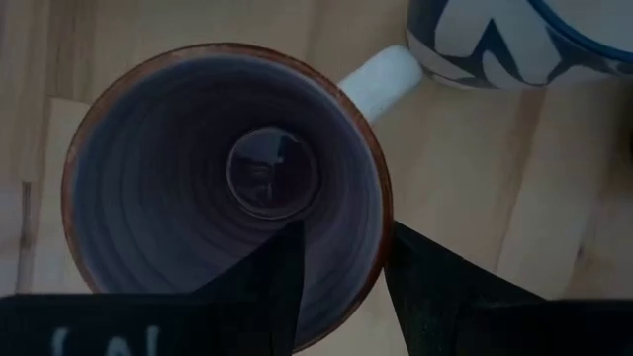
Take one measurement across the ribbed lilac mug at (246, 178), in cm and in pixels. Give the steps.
True size: about 8.3 cm
Opposite edges: (71, 145), (392, 206)
Apparent size = sqrt((392 - 71)^2 + (206 - 145)^2) = 327 px
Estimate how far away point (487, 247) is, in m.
0.196
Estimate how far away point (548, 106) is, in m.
0.184
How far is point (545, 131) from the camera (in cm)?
18.6
